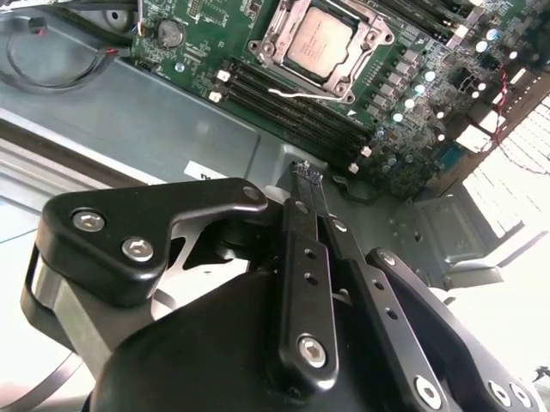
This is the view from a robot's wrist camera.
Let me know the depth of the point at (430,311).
0.098 m

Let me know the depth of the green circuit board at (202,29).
0.284 m

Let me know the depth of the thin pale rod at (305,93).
0.302 m

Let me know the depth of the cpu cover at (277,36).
0.275 m

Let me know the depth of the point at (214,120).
0.303 m

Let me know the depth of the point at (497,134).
0.276 m

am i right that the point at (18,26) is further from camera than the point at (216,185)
yes

